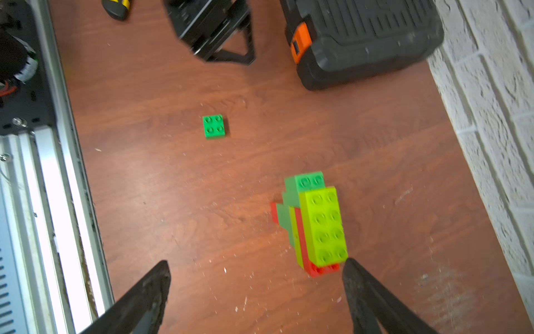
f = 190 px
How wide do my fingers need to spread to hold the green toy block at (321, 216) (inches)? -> about 1.4 inches
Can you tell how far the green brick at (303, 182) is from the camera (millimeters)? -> about 196 millimeters
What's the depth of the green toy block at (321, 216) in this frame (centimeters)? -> about 17.6 centimeters
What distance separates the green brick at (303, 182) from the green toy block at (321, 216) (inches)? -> about 1.4 inches
